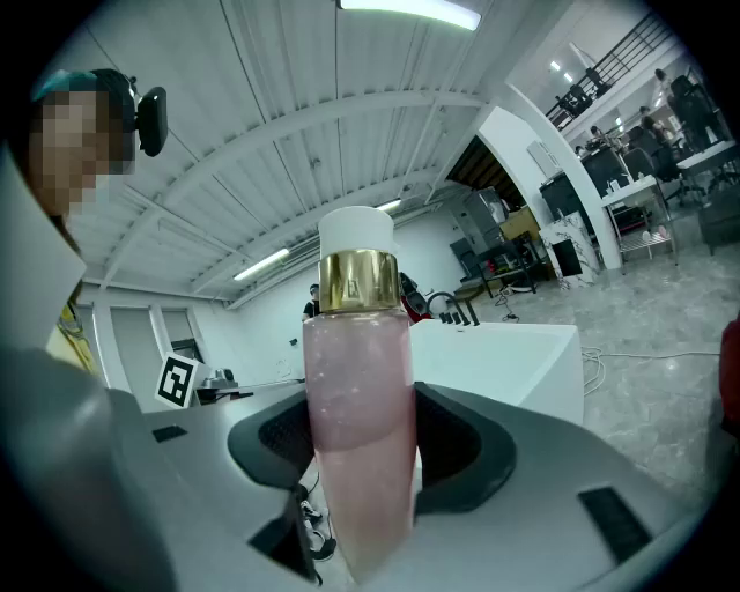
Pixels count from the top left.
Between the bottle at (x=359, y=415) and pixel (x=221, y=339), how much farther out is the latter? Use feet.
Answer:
9 ft behind.
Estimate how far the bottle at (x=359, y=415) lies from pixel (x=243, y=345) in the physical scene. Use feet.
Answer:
approx 15 ft
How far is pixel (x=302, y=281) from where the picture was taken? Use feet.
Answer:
The depth is 13 ft.
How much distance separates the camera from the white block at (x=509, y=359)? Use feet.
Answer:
The white block at (x=509, y=359) sits about 2 ft away.
